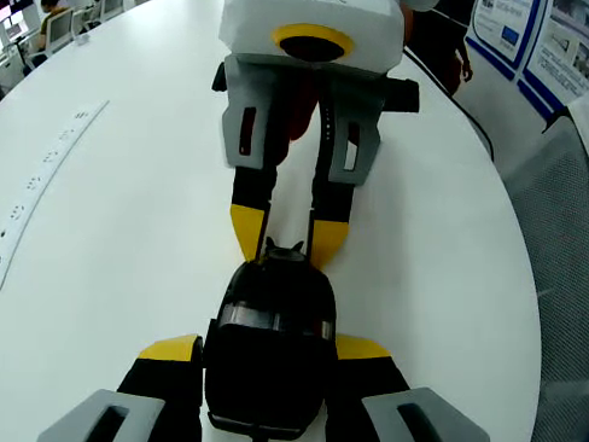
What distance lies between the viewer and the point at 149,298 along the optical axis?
0.15m

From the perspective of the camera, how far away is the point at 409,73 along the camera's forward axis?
0.41 m

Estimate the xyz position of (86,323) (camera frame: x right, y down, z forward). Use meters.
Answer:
(-0.150, 0.078, 0.131)

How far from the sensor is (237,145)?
0.13 metres

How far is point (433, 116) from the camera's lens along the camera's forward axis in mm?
325

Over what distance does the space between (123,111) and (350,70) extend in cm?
29.9

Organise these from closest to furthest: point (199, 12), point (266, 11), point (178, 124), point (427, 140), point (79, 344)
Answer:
point (266, 11) < point (79, 344) < point (178, 124) < point (427, 140) < point (199, 12)

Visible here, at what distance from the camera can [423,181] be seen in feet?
0.80

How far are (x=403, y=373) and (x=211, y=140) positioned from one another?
0.861 ft

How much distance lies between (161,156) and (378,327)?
24.1 cm

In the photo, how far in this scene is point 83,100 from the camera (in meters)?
0.27

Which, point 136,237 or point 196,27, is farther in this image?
point 196,27

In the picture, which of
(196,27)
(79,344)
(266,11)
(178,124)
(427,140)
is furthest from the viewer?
(196,27)

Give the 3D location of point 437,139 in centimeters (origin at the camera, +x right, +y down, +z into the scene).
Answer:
(19.2, -10.5, 29.0)

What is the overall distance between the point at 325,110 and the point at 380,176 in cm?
12.4

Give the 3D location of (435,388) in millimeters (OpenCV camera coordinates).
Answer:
(106, 123, 138)

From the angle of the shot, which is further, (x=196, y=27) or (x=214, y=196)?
(x=196, y=27)

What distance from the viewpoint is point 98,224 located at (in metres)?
0.17

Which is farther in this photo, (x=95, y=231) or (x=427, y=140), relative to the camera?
(x=427, y=140)

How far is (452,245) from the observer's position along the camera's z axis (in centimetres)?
20.5

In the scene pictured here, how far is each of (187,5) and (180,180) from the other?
38.33 inches

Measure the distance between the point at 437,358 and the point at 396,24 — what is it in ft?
0.66

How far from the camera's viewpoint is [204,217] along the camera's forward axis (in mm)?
191
